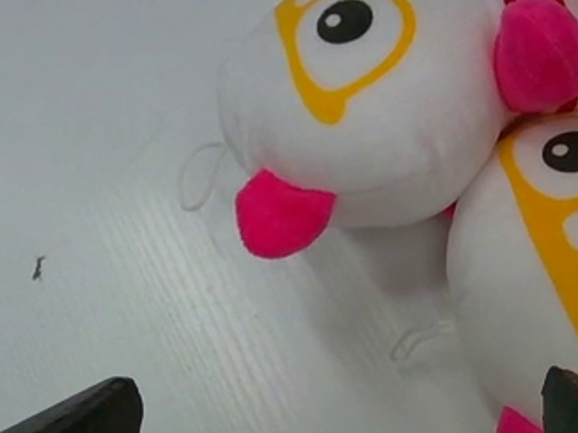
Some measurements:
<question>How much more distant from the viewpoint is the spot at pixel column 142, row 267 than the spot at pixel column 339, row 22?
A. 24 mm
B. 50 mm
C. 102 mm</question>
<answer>C.</answer>
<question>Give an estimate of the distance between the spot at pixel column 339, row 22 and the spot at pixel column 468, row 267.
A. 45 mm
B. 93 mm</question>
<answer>B.</answer>
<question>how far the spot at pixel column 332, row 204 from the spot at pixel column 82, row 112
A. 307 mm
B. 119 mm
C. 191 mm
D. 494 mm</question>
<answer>C.</answer>
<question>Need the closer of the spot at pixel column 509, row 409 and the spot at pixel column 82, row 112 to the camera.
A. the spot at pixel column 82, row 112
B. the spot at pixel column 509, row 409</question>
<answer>B.</answer>
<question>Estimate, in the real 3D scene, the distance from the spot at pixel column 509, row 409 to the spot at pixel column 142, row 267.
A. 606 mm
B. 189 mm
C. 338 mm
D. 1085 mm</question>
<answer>B.</answer>
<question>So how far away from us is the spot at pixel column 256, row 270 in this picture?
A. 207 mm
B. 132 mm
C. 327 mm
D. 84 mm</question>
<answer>C.</answer>
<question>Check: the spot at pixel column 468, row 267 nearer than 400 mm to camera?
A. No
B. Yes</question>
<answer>B.</answer>
